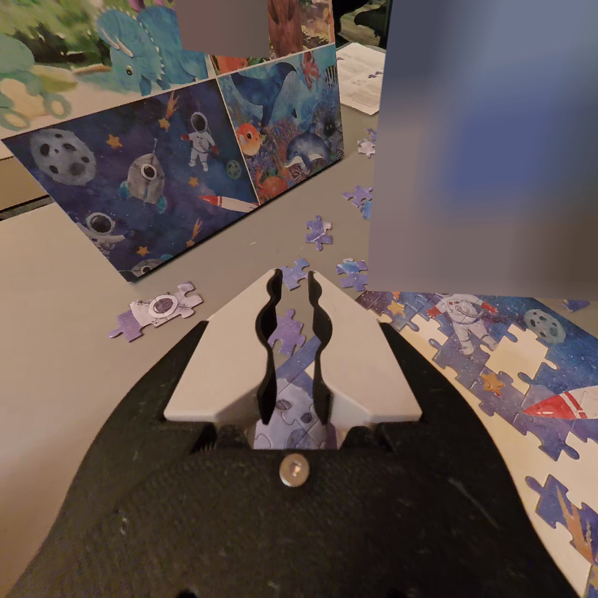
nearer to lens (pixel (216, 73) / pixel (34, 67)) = pixel (34, 67)
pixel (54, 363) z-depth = 18.2 cm
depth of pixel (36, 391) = 17.2 cm
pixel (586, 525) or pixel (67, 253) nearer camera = pixel (586, 525)
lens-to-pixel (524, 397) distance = 18.7 cm
